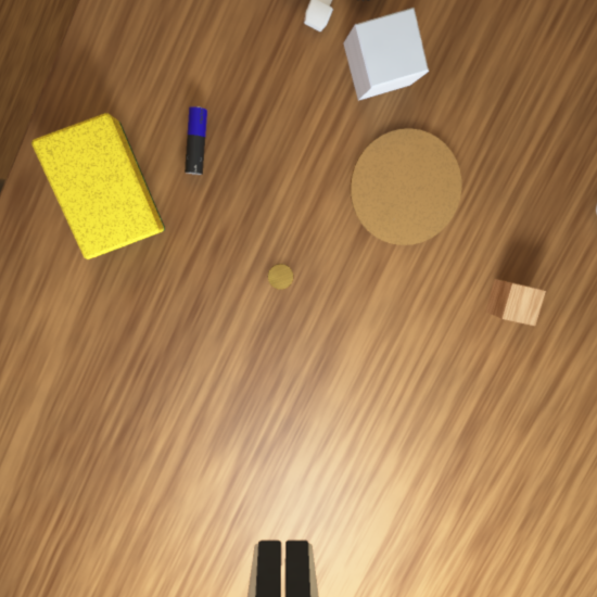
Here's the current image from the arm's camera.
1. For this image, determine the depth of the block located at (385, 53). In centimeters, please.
37.6 cm
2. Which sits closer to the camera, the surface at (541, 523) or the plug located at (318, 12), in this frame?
the plug located at (318, 12)
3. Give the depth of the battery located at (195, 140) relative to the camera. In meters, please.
0.401 m
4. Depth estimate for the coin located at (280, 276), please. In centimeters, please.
43.9 cm
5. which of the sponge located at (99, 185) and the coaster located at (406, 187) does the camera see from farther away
the coaster
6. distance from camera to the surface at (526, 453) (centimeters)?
49.6 cm
